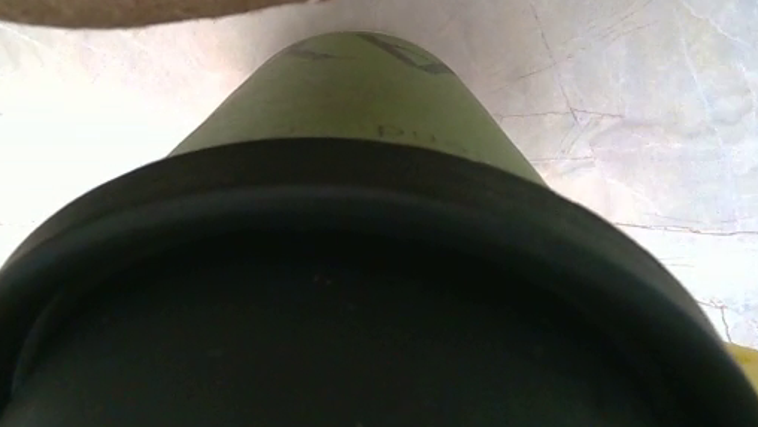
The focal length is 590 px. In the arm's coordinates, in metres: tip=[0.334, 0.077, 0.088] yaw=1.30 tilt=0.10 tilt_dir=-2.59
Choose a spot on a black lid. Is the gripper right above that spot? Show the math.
Black lid: pixel (345, 347)
Where the gripper would land: (335, 158)
Gap right in the image: about 0.005 m
Gap up in the image: about 0.036 m (as if seen from straight overhead; perspective puts the point's pixel below the landing spot)
Image right, in the arm's axes = (cos(yaw), sin(yaw)) = (cos(1.30), sin(1.30)) = (0.267, 0.964)
Image up, in the arm's axes = (-sin(yaw), cos(yaw)) = (-0.964, 0.267)
Move = gap right * image right + gap up * image up = 0.005 * (0.267, 0.964) + 0.036 * (-0.964, 0.267) = (-0.033, 0.014) m
Target = tip + move = (0.334, 0.077) + (-0.033, 0.014) = (0.301, 0.091) m
Distance to move = sqrt((-0.033)^2 + 0.014^2) = 0.036 m
Lined up (within 0.02 m)? 0.036 >= 0.02, so no
